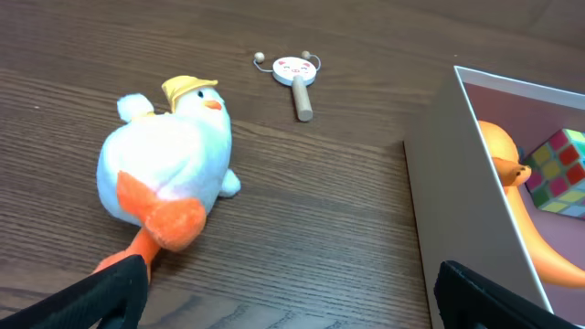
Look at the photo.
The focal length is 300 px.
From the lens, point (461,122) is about 21 centimeters away.
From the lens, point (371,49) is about 41 centimeters away.
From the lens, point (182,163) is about 17 centimeters away.
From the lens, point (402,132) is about 32 centimeters away.
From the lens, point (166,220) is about 16 centimeters away.
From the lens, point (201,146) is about 18 centimeters away.
